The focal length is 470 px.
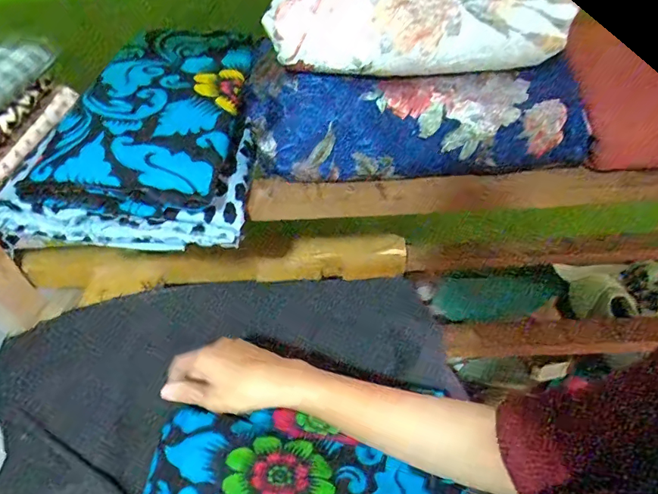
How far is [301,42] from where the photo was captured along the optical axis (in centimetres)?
35.2

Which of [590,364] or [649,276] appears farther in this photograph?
[649,276]

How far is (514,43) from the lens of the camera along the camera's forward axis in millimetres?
356

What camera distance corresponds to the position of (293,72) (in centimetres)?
38.5

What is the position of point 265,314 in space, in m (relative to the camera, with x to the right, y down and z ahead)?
(-0.081, 0.085, 0.600)

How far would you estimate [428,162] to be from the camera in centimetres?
40.9

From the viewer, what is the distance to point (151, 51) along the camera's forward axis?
50.0 centimetres

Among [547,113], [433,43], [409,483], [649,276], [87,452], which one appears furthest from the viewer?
[649,276]

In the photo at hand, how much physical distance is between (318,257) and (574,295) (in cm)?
51.6

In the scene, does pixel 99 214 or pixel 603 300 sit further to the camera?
pixel 603 300

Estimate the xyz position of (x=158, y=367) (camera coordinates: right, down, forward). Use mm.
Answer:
(-201, 143, 556)

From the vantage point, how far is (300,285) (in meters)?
0.617

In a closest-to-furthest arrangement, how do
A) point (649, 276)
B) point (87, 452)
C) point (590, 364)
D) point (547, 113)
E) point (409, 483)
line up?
point (547, 113), point (409, 483), point (87, 452), point (590, 364), point (649, 276)

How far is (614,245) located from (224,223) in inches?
22.25

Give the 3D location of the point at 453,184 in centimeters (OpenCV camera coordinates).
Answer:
(11.4, -5.7, 43.0)

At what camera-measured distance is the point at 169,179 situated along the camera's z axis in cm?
36.3

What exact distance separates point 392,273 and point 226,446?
1.133ft

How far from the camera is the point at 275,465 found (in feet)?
1.373

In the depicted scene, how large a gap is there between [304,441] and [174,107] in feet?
1.076

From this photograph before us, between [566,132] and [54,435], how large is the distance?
0.578 meters

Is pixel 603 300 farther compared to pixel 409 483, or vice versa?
pixel 603 300

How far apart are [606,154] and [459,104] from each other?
14.7 cm

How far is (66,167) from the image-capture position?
35.8cm
